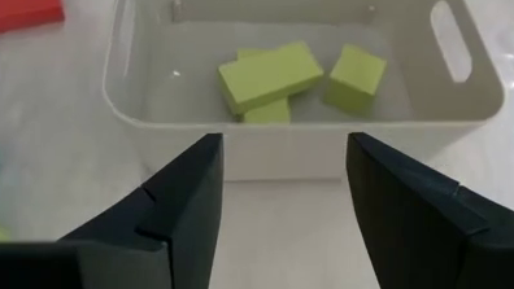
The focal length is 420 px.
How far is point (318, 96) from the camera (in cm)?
28.7
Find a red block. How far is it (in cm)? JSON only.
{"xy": [20, 7], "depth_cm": 29.2}
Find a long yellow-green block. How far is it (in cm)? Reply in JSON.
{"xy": [274, 74], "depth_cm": 26.0}
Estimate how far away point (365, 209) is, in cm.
9.7
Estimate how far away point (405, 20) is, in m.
0.296
